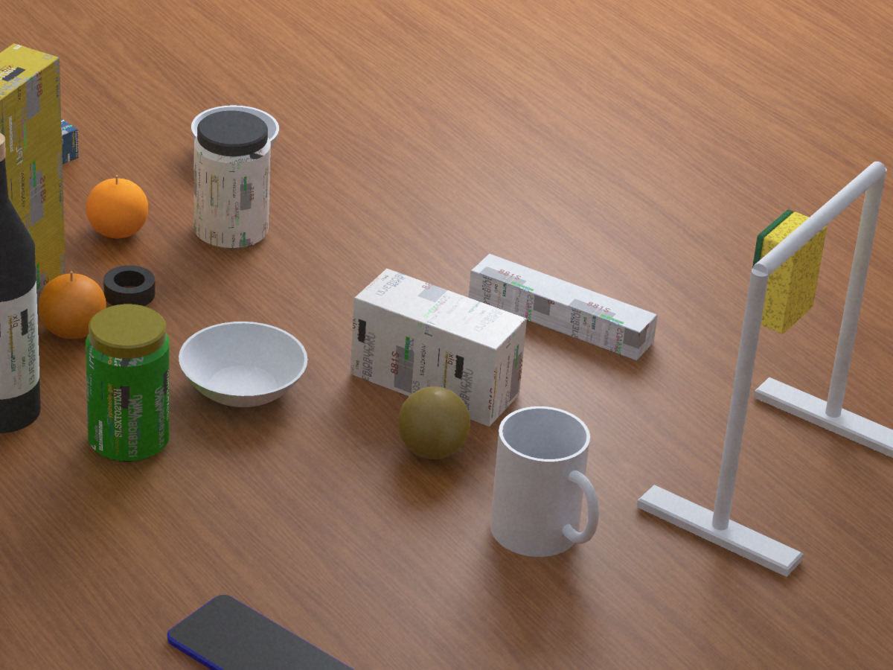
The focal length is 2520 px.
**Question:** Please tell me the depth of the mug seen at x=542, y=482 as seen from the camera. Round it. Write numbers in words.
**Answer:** two hundred twenty-five centimetres

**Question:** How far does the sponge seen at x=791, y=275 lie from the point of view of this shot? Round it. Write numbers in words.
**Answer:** two hundred twenty-four centimetres

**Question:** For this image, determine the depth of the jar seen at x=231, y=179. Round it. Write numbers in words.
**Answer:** two hundred sixty-three centimetres

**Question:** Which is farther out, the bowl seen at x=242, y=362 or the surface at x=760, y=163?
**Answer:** the surface at x=760, y=163

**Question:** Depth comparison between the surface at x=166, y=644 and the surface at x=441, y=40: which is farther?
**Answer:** the surface at x=441, y=40

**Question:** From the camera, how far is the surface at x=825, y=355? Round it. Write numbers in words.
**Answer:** two hundred fifty-nine centimetres

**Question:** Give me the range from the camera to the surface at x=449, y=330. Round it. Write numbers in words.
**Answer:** two hundred forty-two centimetres

